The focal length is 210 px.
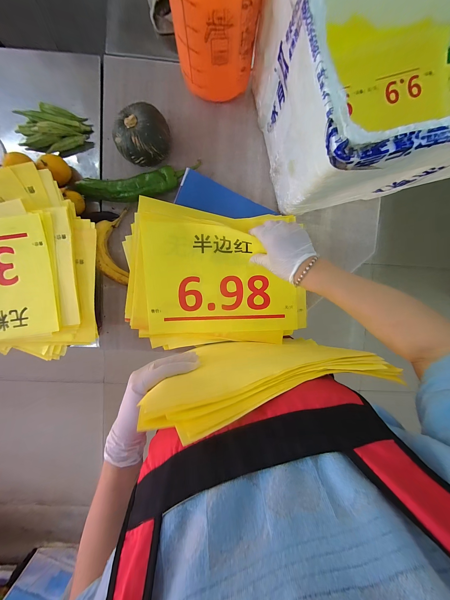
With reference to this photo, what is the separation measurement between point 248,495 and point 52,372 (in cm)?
208.6

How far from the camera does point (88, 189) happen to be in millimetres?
416

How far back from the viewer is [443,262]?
1418 mm

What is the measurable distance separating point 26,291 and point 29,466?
1892mm

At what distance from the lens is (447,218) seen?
134.4cm

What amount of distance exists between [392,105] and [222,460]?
0.645 metres

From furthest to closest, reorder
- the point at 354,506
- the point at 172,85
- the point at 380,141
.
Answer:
the point at 172,85 > the point at 380,141 > the point at 354,506

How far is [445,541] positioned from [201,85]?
0.616 meters

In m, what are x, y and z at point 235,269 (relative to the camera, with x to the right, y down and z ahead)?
(0.020, -0.060, 0.414)

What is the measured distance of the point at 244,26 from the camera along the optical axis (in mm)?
304

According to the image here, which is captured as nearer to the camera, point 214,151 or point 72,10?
point 214,151

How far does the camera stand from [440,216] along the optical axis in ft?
4.488

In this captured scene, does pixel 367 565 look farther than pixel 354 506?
No

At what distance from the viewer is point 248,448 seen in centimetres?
18.7

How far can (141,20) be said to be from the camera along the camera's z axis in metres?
0.440

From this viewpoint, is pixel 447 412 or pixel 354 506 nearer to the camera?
pixel 354 506

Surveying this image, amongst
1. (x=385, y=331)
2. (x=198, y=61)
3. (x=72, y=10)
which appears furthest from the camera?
(x=72, y=10)

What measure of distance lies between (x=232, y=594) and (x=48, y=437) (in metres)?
2.148

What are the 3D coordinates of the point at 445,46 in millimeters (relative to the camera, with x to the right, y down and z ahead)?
(410, -472, 390)

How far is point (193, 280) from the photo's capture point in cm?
41.1

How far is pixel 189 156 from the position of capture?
17.35 inches

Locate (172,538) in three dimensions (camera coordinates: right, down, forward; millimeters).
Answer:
(-41, 182, 160)

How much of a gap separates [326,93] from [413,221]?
1.816 meters
